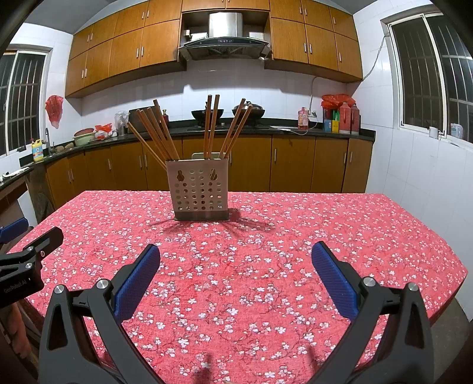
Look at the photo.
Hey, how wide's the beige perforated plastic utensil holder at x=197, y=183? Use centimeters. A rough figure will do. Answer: Approximately 13 cm
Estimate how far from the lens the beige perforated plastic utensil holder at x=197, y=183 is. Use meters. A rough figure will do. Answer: Approximately 0.38 m
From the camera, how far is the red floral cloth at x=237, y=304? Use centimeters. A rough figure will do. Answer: Approximately 21 cm
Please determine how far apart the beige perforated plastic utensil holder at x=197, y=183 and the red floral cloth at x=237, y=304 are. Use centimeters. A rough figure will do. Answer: Approximately 25 cm
